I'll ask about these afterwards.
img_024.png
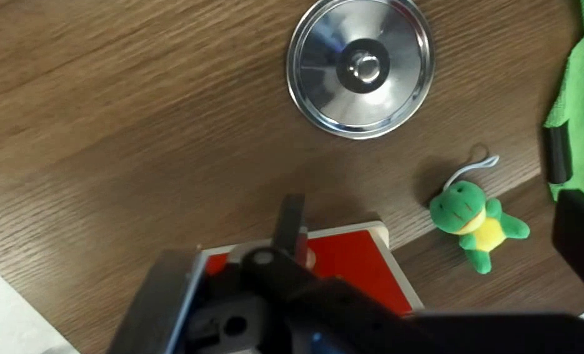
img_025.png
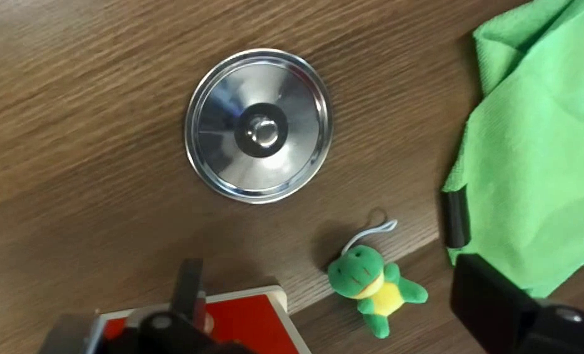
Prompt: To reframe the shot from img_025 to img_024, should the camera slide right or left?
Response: Left

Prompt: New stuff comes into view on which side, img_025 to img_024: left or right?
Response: Left

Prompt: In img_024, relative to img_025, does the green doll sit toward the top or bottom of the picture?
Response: Top

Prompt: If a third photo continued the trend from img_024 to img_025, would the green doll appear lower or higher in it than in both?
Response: Lower

